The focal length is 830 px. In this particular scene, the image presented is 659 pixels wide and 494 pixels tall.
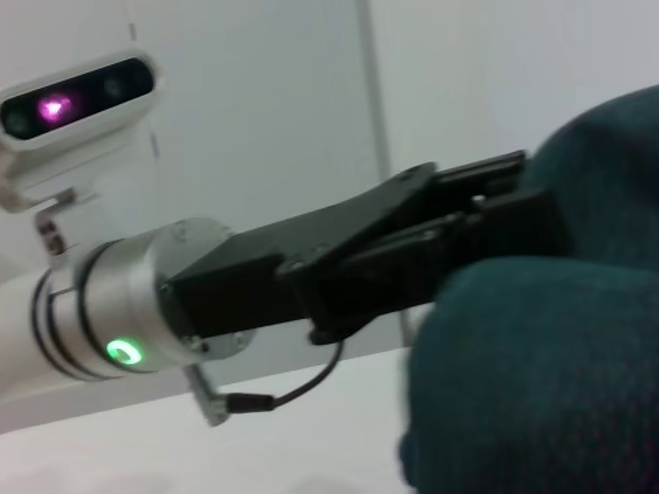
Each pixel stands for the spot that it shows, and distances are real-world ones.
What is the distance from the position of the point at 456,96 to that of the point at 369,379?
1.356ft

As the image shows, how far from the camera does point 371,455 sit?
53.1cm

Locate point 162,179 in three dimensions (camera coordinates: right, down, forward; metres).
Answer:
(-0.192, -0.077, 0.949)

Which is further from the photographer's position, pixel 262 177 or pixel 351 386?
pixel 262 177

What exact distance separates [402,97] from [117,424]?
0.49m

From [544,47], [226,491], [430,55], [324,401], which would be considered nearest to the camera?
[226,491]

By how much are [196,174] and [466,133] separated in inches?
12.23

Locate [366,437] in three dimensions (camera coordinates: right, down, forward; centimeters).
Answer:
(2.5, 12.7, 55.5)

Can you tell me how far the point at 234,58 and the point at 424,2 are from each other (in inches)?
8.58

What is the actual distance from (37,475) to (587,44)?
1.797 feet

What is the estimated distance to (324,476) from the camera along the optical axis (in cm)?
51.2

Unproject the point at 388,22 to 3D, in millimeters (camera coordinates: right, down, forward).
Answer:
(65, -247, 912)

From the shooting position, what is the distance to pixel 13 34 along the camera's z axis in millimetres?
883

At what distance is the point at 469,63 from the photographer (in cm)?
89.2

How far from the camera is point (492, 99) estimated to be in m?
0.86

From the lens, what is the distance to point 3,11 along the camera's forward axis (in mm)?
875

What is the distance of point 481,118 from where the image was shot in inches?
35.18

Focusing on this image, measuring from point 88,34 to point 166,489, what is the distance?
1.822ft

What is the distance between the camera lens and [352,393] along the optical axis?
2.071 feet

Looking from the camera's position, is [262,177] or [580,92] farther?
[262,177]

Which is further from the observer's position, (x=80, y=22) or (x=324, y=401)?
(x=80, y=22)

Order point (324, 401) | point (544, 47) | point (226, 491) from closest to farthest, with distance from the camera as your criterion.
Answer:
point (226, 491) → point (324, 401) → point (544, 47)

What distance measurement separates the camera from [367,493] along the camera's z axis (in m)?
0.49
